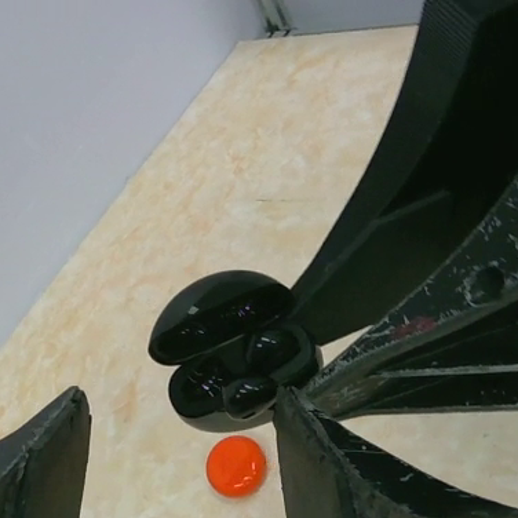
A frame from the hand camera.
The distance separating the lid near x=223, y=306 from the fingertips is 0.03 m.
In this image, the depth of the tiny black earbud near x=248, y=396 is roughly 0.16 m.
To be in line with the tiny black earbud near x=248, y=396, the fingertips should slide 0.02 m to the right.
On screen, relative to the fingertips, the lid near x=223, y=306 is higher.
